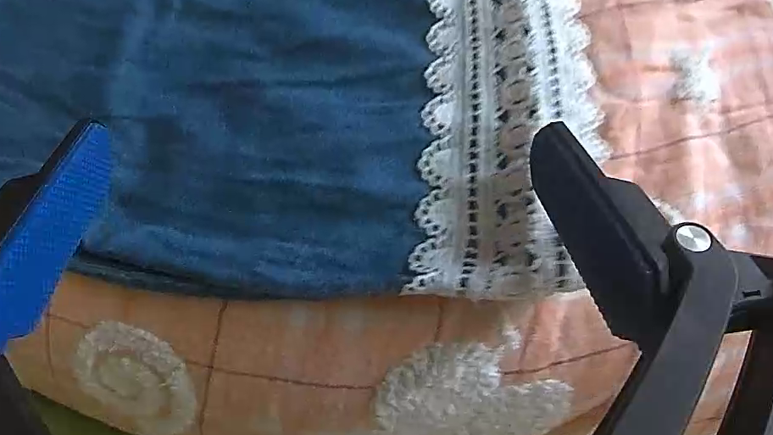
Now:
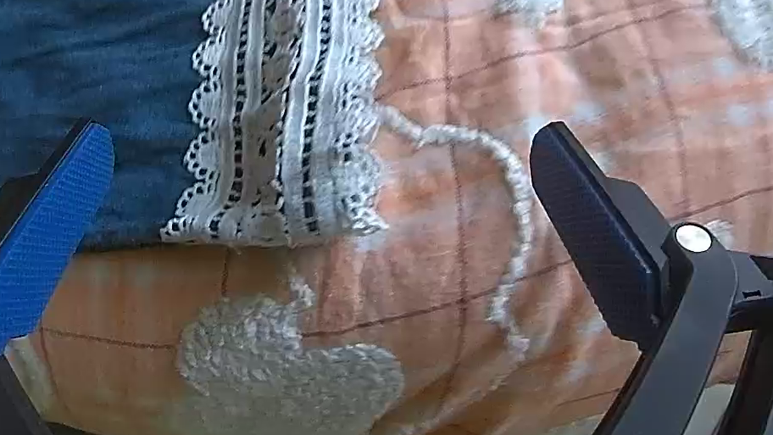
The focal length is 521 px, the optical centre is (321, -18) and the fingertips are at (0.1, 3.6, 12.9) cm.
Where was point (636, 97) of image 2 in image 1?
[770, 181]
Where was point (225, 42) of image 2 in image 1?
[456, 103]
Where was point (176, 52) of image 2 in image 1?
[402, 106]
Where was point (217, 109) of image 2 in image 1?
[449, 169]
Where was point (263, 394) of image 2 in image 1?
[446, 426]
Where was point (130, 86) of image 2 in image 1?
[357, 138]
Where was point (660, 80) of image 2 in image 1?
out of view
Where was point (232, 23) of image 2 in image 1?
[460, 84]
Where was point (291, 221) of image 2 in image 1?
[543, 280]
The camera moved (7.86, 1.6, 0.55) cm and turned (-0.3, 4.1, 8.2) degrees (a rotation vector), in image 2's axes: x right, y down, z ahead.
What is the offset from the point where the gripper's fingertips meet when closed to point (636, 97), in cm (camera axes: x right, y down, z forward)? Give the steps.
Same point in image 1: (770, 181)
Lens distortion: too large to triangulate
Depth: about 15.4 cm
Right of the camera: about 11.0 cm
Down from the camera: about 4.0 cm
Offset = (right, down, depth) - fingertips = (11.0, 4.0, 15.4) - (0.1, 3.6, 12.9) = (10.9, 0.4, 2.5) cm
Between the fingers? no
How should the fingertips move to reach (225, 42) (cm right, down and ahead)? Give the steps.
Same point in image 1: (456, 103)
Lens distortion: small
Corrected for the turn = (456, 103) rotated by (0.3, -4.1, -8.2) degrees = (432, 81)
Disparity in x = 432 - 225 = 207 px
Pixels from centre = 432 - 321 = 111 px
Depth = (focal length * move right - pixels from centre * move ahead) / disparity = (521 * 7.86 - 111 * 0.55) / 207 = (4095.06 - 61.05) / 207 = 4034.01 / 207 = 19.5 cm
Right of the camera = (x - centre x) * depth / focal length = (225 - 321) * 19.5 / 521 = -3.6 cm
Down from the camera = (y - centre y) * depth / focal length = (42 - (-18)) * 19.5 / 521 = 2.2 cm
Offset = (right, down, depth) - fingertips = (-3.6, 2.2, 19.5) - (0.1, 3.6, 12.9) = (-3.7, -1.4, 6.6) cm
Between the fingers? no
